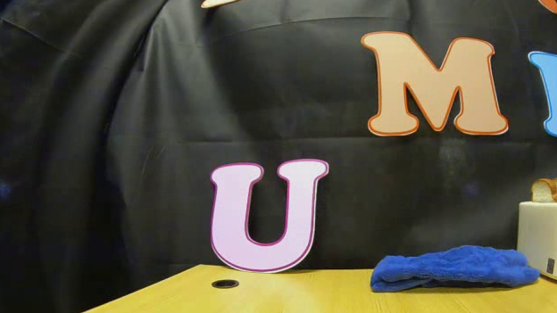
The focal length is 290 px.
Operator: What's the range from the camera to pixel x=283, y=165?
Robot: 76.6 centimetres
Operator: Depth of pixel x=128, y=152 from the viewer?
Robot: 77.5 centimetres
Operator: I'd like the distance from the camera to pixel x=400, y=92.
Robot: 65.9 centimetres
